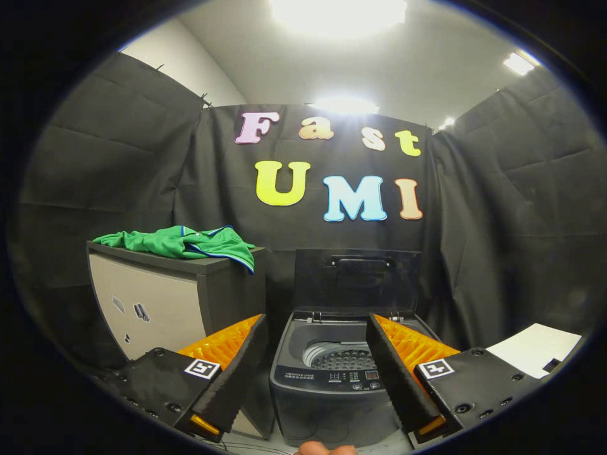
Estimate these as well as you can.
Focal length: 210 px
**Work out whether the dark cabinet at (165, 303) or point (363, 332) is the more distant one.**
point (363, 332)

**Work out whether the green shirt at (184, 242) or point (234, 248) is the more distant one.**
point (234, 248)

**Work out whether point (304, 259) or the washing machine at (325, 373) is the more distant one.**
point (304, 259)

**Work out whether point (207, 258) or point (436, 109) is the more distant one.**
point (436, 109)

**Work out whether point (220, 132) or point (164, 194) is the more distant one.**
point (220, 132)

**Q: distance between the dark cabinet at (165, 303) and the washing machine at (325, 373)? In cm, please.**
30.9cm

